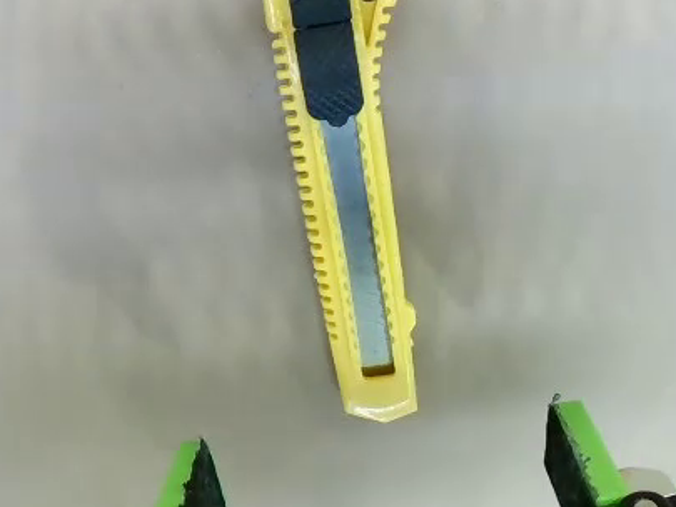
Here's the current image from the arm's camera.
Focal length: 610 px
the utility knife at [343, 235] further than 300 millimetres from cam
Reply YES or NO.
NO
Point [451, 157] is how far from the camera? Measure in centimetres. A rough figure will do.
approx. 16 centimetres
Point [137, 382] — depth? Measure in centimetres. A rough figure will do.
approx. 19 centimetres
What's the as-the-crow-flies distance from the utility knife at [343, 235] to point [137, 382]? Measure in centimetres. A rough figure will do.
approx. 9 centimetres
